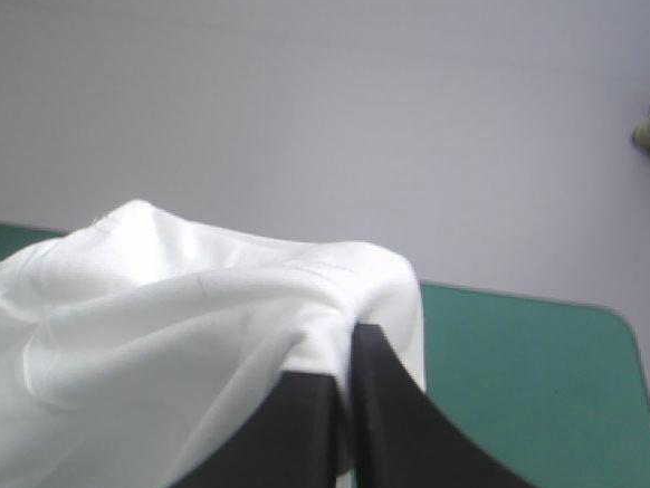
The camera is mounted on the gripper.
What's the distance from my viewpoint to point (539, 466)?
481 millimetres
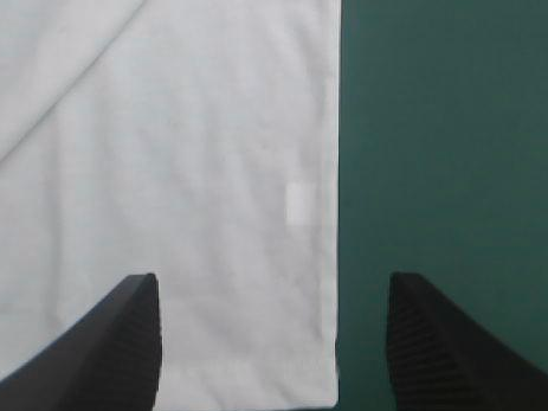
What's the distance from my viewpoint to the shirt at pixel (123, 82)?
260 millimetres
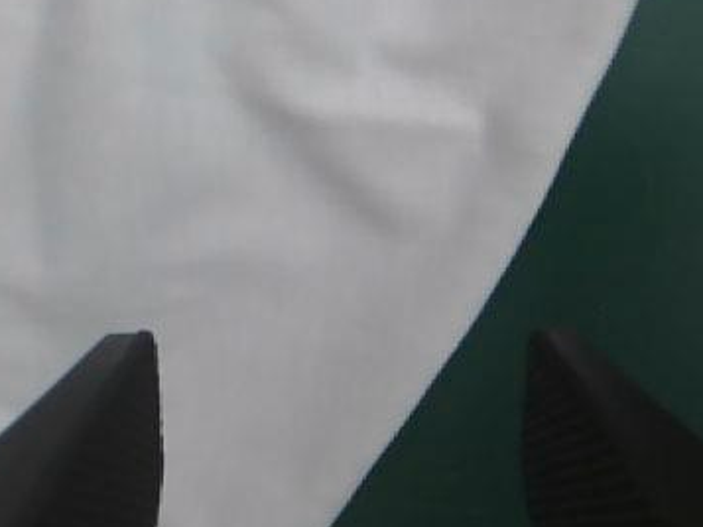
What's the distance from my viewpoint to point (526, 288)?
206 millimetres
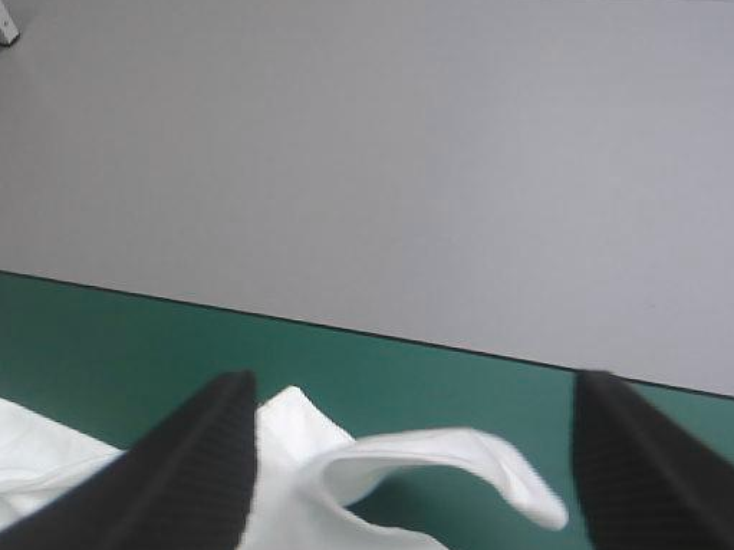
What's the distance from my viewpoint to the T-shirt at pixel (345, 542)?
311 millimetres
